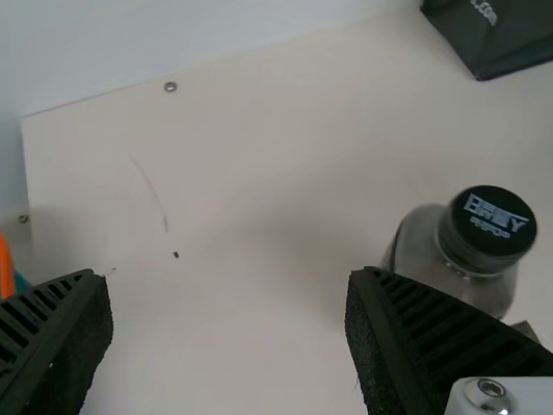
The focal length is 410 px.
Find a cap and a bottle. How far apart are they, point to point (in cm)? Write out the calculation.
Cap: pixel (488, 228), depth ≈ 18.2 cm
Bottle: pixel (462, 249), depth ≈ 18.3 cm
Difference across the image ≈ 1.5 cm
Depth difference = 18.3 - 18.2 = 0.1 cm
Distance = √(difference across the image² + depth difference²) = √(1.5² + 0.1²) = 1.5 cm
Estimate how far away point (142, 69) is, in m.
0.449
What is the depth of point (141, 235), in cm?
38.1
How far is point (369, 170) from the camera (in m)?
0.396
